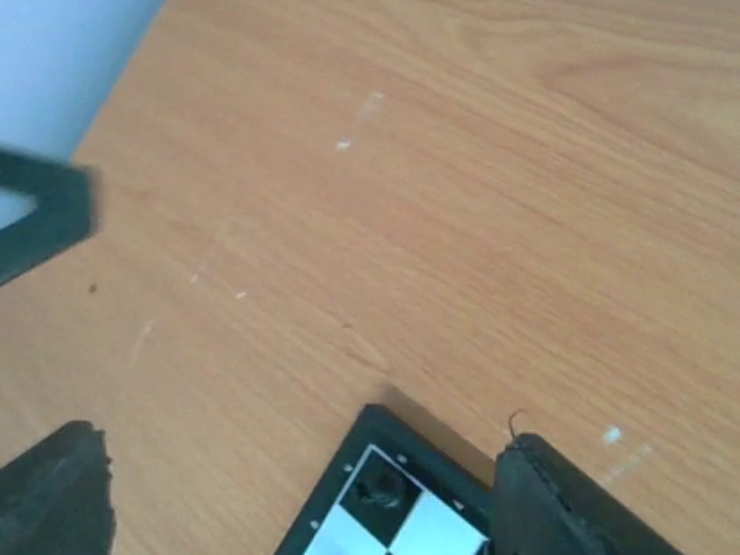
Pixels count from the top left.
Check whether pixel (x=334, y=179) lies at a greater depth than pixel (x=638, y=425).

yes

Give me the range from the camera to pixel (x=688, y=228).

0.310 m

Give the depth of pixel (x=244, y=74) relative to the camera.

0.455 m

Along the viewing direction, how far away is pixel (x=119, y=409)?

0.442 m

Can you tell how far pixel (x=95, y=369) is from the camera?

0.459 m

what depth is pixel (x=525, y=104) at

0.356 m

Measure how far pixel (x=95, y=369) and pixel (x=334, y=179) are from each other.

0.209 m

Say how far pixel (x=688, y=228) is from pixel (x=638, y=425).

0.085 m

